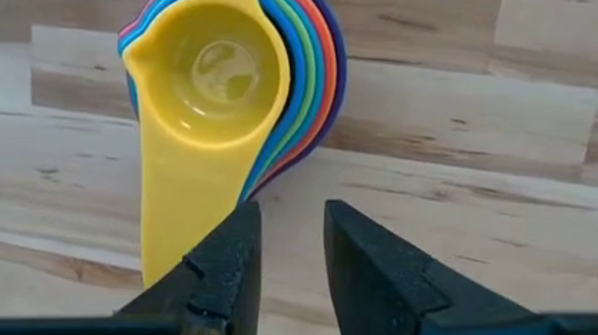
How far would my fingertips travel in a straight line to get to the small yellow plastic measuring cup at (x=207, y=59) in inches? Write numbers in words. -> three inches
